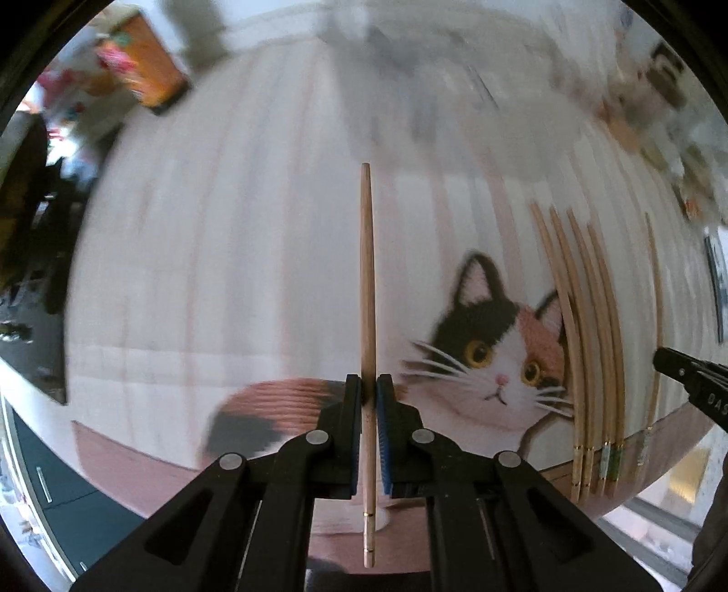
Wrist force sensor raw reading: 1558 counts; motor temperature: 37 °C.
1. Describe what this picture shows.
A black gripper holds a thin wooden stick above a mat with a cat picture, with more sticks lying on the right and another dark gripper at the right edge.
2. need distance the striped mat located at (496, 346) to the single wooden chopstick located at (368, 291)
roughly 8.0 cm
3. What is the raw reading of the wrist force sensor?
The wrist force sensor reads 1558 counts.
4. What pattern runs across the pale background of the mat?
Faint pinkish stripes
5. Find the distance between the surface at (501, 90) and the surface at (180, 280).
roughly 32.6 cm
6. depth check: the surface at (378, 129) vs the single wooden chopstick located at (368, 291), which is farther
the surface at (378, 129)
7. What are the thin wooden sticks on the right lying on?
They are lying on a pale striped mat with a cat printed on it.
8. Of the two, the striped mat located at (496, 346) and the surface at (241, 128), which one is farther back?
the surface at (241, 128)
